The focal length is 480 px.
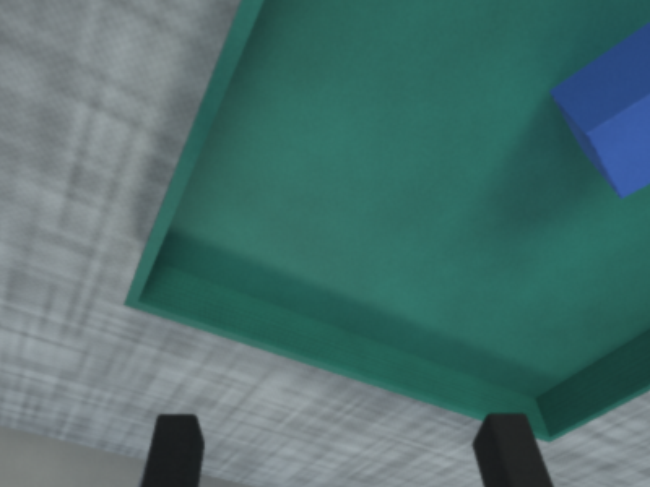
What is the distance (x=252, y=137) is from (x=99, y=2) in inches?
1.87

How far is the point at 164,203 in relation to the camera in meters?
0.127

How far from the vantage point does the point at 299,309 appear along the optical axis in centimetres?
18.4

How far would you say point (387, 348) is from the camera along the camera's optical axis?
0.651ft

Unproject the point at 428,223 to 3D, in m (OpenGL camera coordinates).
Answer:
(0.033, 0.006, -0.160)

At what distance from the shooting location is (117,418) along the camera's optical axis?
238mm

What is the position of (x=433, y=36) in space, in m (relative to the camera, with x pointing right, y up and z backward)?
(0.026, 0.049, -0.124)

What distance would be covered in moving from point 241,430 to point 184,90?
0.608 ft

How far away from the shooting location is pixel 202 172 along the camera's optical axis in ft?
0.474

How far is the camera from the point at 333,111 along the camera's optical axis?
0.134m

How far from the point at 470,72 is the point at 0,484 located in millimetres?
512

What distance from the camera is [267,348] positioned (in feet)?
0.548

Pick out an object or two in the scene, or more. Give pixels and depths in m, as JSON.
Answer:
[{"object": "tray", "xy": [460, 164], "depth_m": 0.146}, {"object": "cube", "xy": [644, 109], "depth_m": 0.112}]

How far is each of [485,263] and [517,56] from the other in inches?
2.75

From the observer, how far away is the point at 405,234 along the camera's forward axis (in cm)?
16.2
